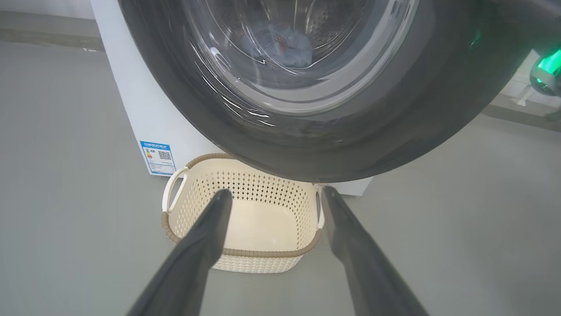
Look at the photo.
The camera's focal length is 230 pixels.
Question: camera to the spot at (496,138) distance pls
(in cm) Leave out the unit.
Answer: 104.6

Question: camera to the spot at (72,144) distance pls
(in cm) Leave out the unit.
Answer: 62.4

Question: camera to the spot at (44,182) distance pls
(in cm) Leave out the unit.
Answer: 52.5

